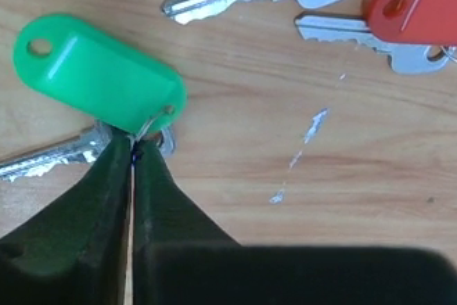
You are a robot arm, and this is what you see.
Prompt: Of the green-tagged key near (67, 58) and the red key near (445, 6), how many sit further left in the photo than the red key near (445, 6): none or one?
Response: one

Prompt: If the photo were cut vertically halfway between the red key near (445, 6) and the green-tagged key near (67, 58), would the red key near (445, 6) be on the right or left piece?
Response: right

